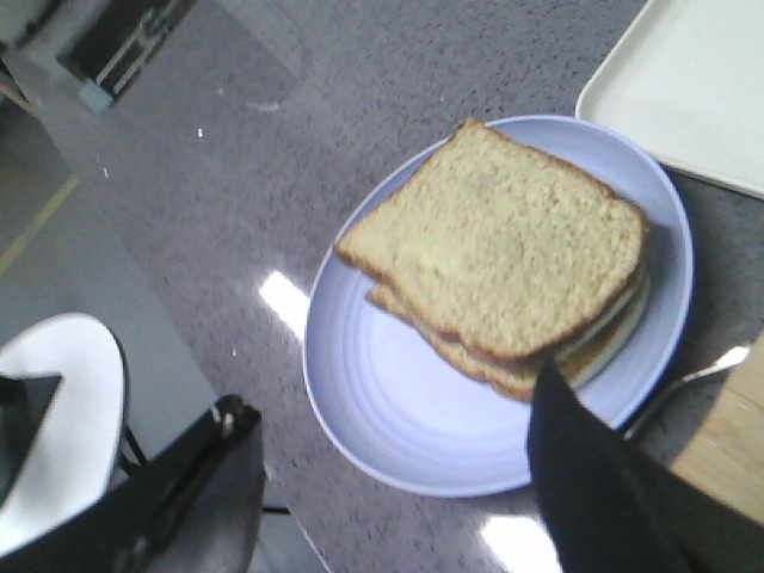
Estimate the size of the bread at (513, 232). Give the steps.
True size ~ 10.4 cm
Edges: (425, 331), (573, 166)
Size in pixels = sqrt((573 - 425)**2 + (331 - 166)**2) = 222 px
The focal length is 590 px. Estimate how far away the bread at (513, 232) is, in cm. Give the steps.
Depth = focal length * true size / size in pixels = 590 * 10.4 / 222 = 27.6 cm
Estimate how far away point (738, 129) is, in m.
0.284
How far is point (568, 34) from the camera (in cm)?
38.5
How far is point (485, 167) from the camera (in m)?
0.303
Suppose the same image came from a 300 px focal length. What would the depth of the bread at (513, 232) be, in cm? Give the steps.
Depth = focal length * true size / size in pixels = 300 * 10.4 / 222 = 14.1 cm
